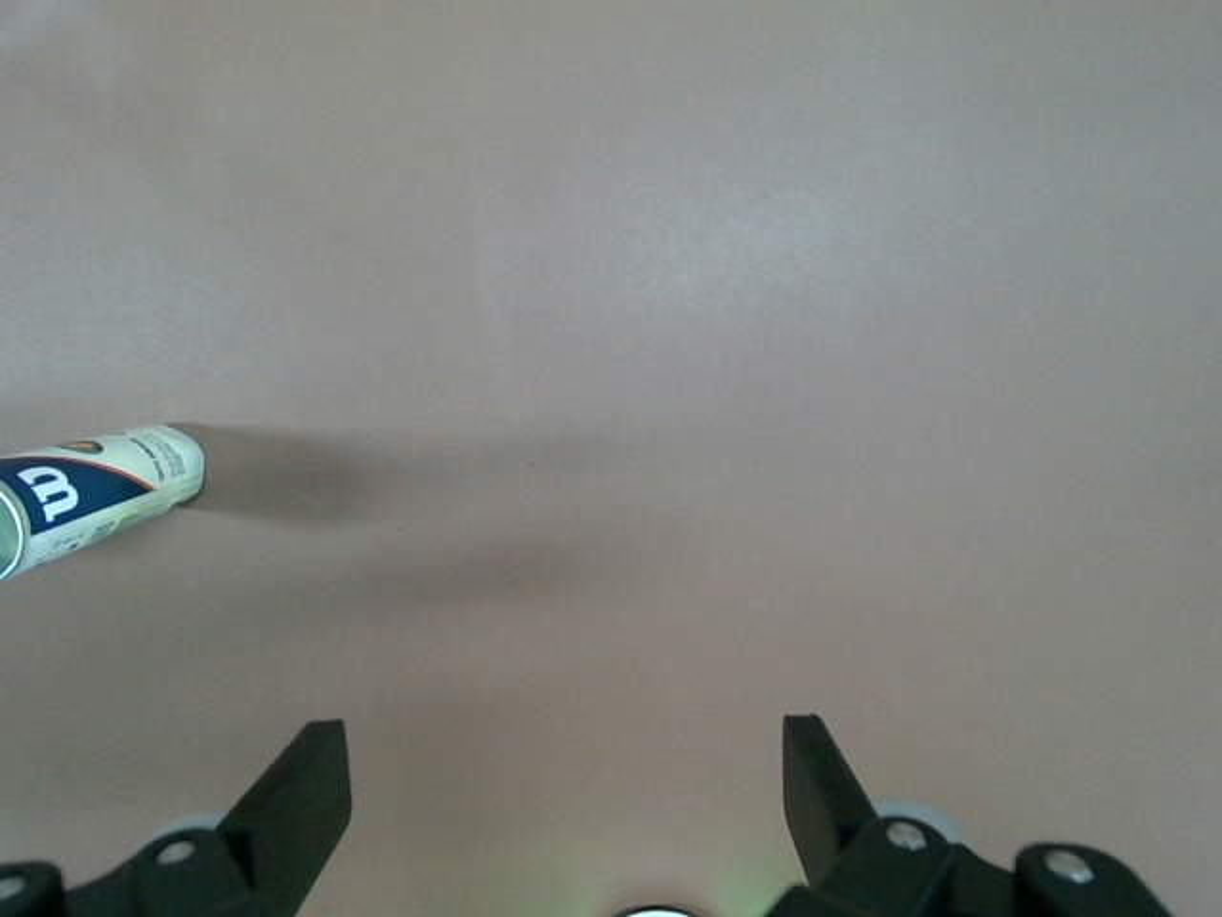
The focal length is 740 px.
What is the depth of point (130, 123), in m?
0.593
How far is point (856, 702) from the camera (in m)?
0.672
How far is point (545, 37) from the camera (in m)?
0.578
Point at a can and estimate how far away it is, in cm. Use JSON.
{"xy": [69, 495], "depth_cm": 47.8}
